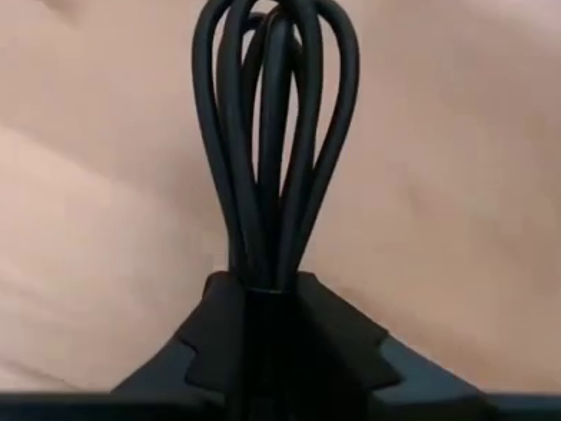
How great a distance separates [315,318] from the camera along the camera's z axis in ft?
0.27

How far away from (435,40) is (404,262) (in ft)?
0.31

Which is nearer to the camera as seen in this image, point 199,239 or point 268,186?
point 268,186

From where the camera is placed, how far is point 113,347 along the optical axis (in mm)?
145

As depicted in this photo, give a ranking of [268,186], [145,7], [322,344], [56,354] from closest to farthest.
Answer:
[322,344] < [268,186] < [56,354] < [145,7]

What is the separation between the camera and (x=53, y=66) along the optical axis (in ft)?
0.51

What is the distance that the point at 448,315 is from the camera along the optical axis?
180mm

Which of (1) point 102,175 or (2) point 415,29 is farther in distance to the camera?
(2) point 415,29

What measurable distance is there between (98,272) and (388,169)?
0.11 m

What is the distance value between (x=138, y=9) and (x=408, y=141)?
11.5cm

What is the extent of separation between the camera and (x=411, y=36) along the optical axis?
0.20 metres

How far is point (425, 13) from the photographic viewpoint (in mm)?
200

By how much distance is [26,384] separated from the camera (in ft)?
0.45

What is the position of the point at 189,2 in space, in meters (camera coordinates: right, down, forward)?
(-0.035, -0.079, 0.172)

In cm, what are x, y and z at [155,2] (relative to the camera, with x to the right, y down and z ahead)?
(-4.7, -7.8, 16.9)

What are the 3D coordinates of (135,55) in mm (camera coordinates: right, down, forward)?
(-53, -57, 163)

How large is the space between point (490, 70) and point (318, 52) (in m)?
0.14

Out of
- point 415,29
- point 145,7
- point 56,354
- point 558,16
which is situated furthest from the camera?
point 558,16

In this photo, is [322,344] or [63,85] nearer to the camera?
[322,344]

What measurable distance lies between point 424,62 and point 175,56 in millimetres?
101

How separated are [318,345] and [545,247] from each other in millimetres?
155

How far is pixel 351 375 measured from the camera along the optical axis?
0.07m

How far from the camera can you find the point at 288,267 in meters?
0.10
